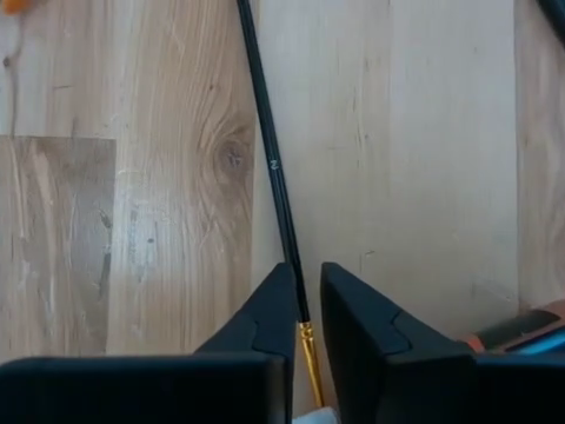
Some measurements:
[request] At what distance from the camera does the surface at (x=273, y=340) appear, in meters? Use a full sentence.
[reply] The estimated depth of the surface at (x=273, y=340) from the camera is 0.064 m.
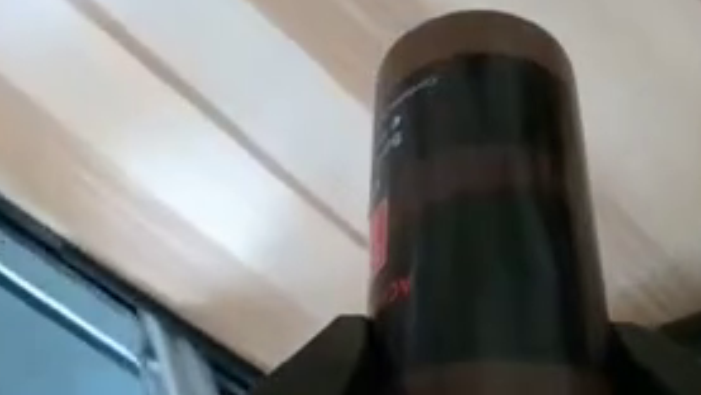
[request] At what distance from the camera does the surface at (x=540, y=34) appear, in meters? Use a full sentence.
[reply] The estimated depth of the surface at (x=540, y=34) from the camera is 0.118 m.
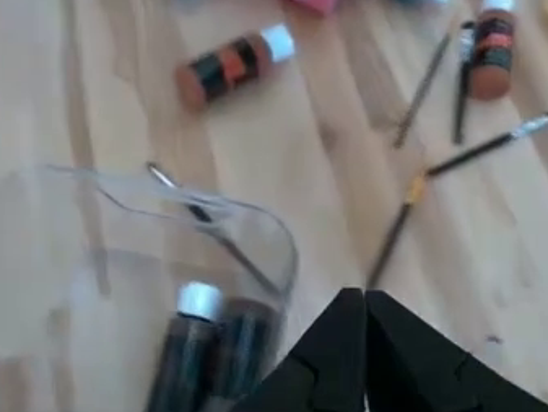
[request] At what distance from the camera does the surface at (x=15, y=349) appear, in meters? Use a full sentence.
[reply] The estimated depth of the surface at (x=15, y=349) from the camera is 0.365 m.
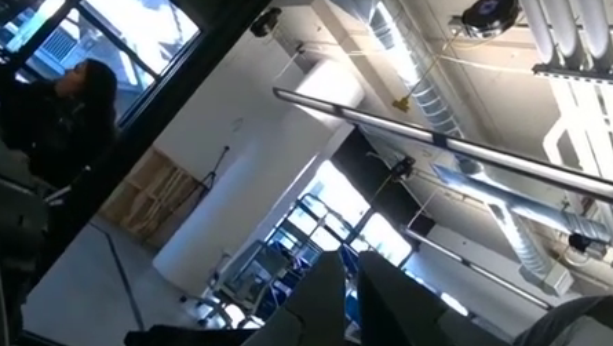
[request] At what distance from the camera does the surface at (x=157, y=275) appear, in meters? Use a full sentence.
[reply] The estimated depth of the surface at (x=157, y=275) from the camera is 4.747 m.
